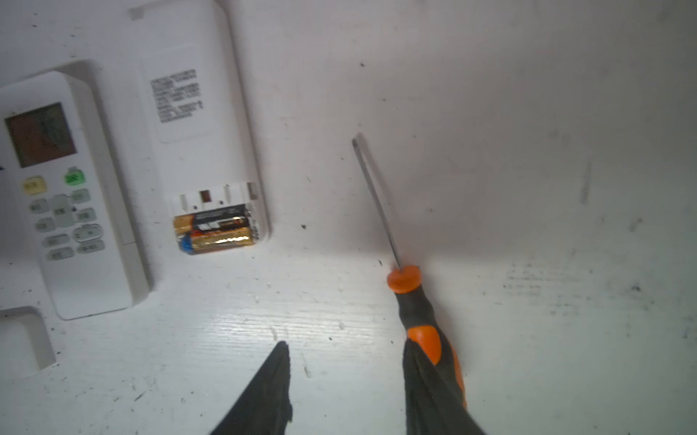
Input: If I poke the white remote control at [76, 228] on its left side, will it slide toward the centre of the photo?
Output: yes
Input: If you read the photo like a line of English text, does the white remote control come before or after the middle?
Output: before
